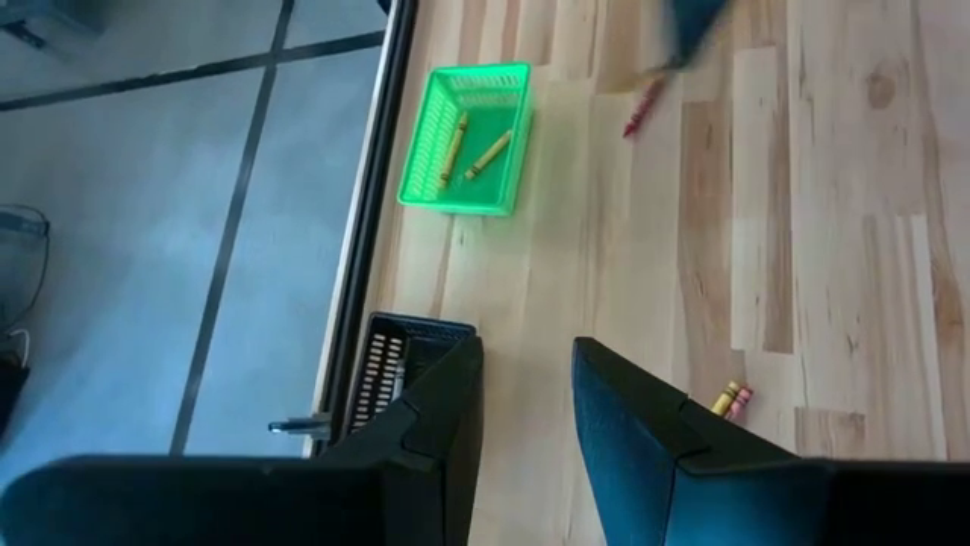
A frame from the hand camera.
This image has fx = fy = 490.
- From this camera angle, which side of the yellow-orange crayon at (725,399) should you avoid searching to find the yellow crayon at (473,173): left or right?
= right
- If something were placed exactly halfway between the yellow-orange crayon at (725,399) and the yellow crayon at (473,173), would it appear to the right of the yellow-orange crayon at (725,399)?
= no
